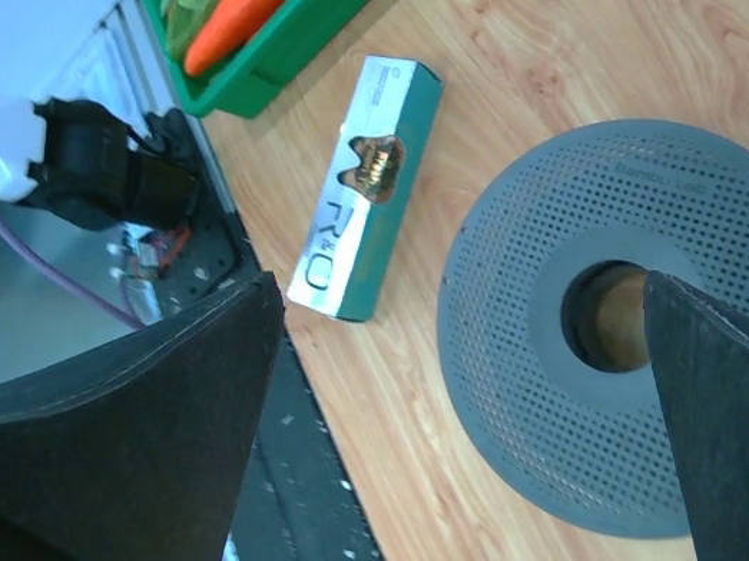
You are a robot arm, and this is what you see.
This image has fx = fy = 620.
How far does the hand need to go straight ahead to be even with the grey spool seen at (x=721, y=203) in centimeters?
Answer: Approximately 10.4 centimeters.
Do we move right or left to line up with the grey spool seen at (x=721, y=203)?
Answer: Right.
